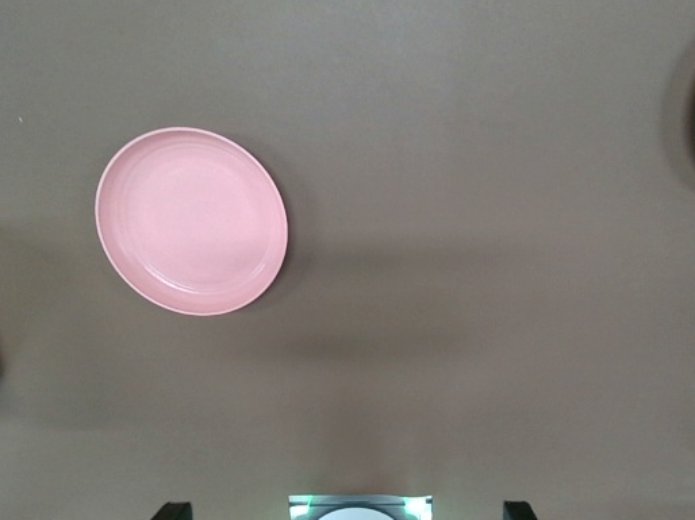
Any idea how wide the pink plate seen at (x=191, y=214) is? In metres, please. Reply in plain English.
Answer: roughly 0.198 m
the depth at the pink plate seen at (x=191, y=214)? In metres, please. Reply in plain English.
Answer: Somewhere near 0.562 m.
